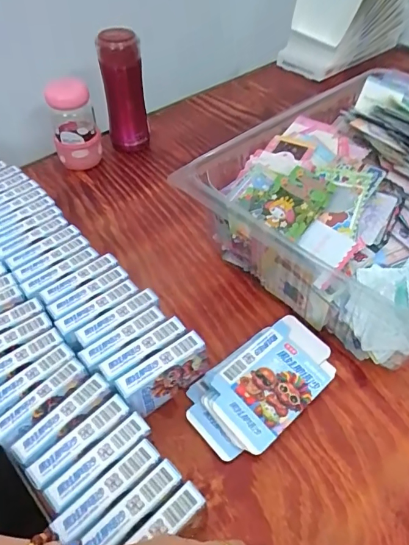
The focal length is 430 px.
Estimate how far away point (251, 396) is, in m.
0.437
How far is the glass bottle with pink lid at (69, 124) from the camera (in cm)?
68.6
